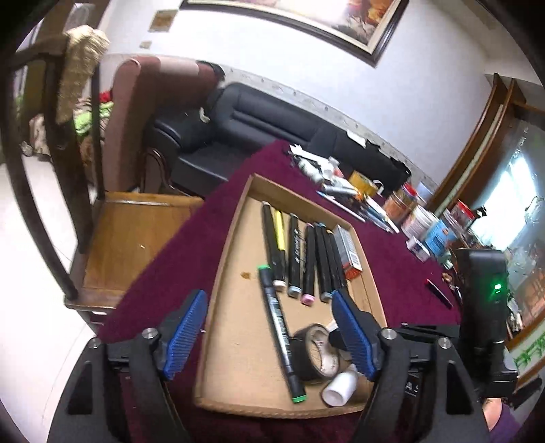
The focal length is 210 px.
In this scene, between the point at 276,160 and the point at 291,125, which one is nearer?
the point at 276,160

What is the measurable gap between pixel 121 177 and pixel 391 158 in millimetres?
2093

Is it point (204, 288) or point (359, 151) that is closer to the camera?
point (204, 288)

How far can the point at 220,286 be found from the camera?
19.7 centimetres

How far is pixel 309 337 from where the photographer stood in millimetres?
164

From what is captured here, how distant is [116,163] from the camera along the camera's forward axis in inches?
37.69

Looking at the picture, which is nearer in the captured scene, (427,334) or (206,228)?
(427,334)

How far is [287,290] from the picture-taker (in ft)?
0.75

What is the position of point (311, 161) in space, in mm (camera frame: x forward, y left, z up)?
(626, -133, 232)

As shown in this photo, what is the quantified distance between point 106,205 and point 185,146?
69.4 cm

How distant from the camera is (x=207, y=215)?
27.2 centimetres

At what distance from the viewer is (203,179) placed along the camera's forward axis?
1115 mm

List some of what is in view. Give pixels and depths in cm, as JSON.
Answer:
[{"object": "green-capped marker", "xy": [279, 332], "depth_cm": 17.6}]

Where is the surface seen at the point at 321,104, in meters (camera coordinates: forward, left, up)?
(1.459, -0.429, 1.080)

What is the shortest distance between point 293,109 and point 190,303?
5.323 ft

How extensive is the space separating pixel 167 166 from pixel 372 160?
4.900 feet

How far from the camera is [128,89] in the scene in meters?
0.68

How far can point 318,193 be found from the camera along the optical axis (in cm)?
48.9
